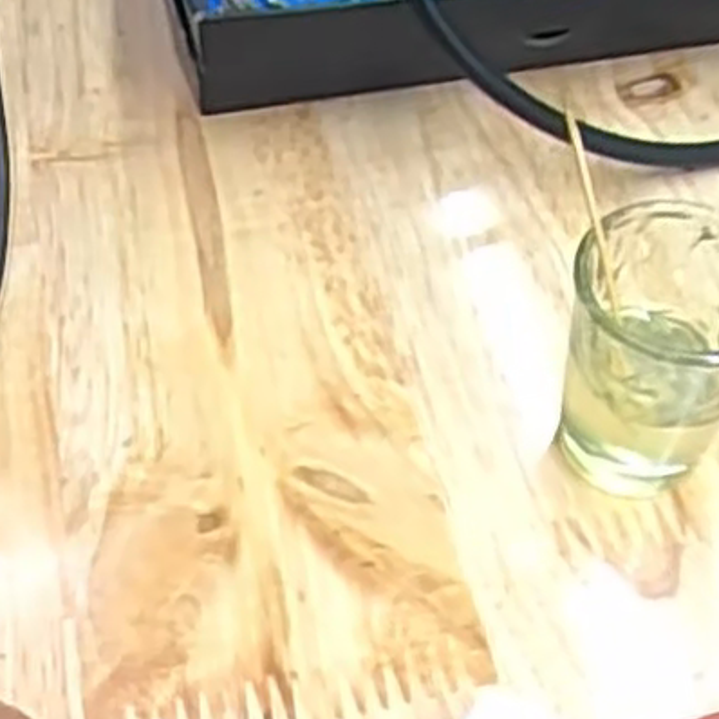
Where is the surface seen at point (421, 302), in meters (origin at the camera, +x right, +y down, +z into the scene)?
(0.013, -0.012, 0.264)

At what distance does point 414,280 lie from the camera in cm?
26.8

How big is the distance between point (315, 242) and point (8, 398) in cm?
7.4

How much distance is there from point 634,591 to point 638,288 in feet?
0.18

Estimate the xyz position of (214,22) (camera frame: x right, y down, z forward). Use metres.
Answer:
(-0.032, -0.074, 0.270)

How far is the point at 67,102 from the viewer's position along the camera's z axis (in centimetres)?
30.1

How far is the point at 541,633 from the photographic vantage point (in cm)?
21.9

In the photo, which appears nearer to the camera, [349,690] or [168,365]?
[349,690]

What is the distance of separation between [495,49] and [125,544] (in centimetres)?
15.2

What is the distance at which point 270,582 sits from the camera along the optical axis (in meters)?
0.22

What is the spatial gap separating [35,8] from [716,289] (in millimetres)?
197

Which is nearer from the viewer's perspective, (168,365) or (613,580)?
(613,580)

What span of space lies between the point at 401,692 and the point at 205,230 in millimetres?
118

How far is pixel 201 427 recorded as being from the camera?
24.3cm

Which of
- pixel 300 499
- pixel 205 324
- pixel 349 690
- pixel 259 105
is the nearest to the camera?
pixel 349 690

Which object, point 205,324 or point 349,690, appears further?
point 205,324

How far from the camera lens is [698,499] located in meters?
0.24

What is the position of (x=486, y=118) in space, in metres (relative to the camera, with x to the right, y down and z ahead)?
(0.031, -0.059, 0.301)

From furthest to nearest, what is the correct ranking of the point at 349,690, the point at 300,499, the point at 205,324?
the point at 205,324 > the point at 300,499 > the point at 349,690

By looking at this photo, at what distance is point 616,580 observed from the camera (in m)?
0.23

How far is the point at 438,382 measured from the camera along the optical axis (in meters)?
0.25

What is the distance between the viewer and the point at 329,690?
0.21 m

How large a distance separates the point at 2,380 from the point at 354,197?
0.09 metres
